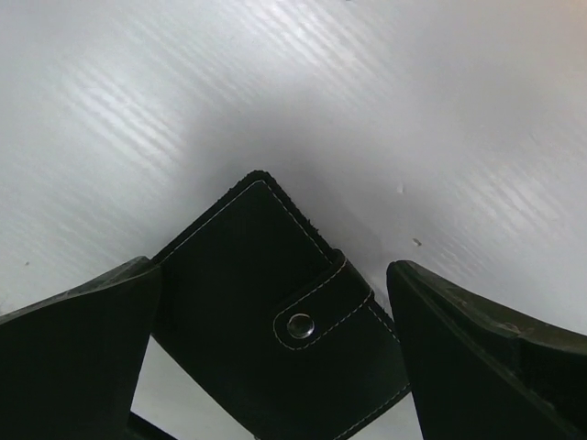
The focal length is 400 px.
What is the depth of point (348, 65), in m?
0.141
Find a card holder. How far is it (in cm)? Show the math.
Pixel: (273, 327)
Opposite edges: (206, 391), (351, 264)
Size in pixels = √((351 − 206)² + (391 − 264)²) = 193 px
True size ≈ 7.7 cm
Depth = focal length × true size / size in pixels = 400 × 7.7 / 193 = 16.0 cm
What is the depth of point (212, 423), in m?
0.188
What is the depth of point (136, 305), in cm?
12.3
